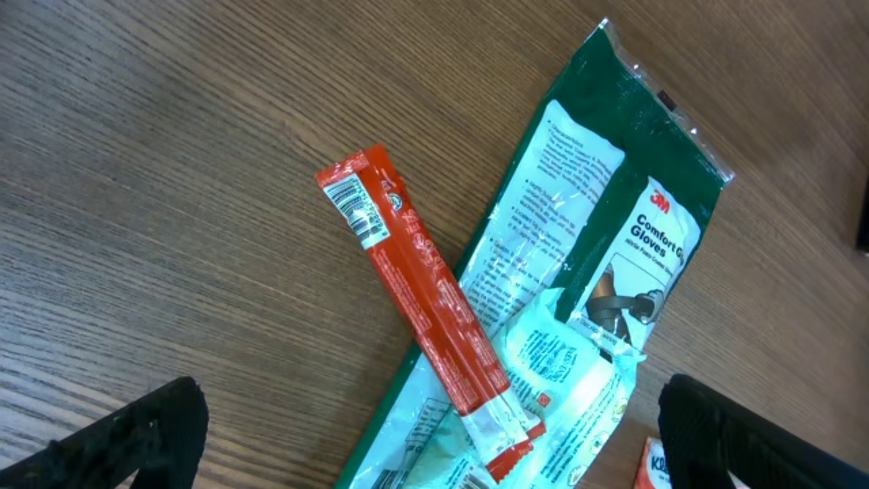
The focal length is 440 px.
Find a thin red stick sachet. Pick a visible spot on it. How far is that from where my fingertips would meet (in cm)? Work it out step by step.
Where the fingertips would meet: pixel (431, 401), depth ~ 9.5 cm
Thin red stick sachet: pixel (360, 184), depth ~ 19.0 cm
Forward = object depth - fingertip depth = 19.0 - 9.5 = 9.5 cm
Right of the fingertips ~ -3.1 cm
Down from the fingertips ~ -6.0 cm
Total distance = sqrt(forward**2 + right**2 + down**2) = sqrt(9.5**2 + (-3.1)**2 + (-6.0)**2) = 11.7 cm
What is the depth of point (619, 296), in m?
0.236
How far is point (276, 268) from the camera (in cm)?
18.8
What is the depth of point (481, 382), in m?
0.190
